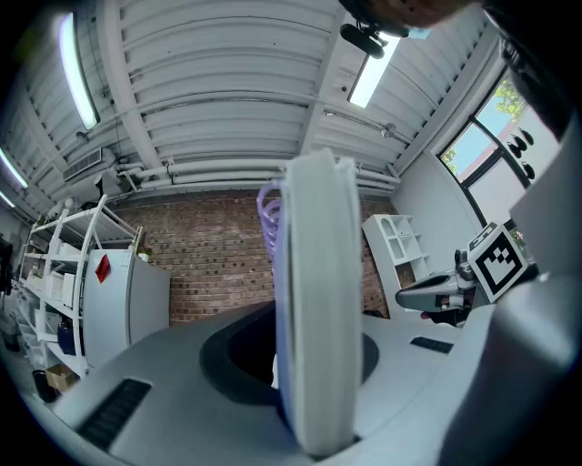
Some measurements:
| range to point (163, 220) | 1.26 m |
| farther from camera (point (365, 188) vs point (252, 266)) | Point (365, 188) |
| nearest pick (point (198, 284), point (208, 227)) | Point (198, 284) |
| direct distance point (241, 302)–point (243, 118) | 1.88 m |
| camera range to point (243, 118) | 1.20 m |
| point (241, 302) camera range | 1.13 m |
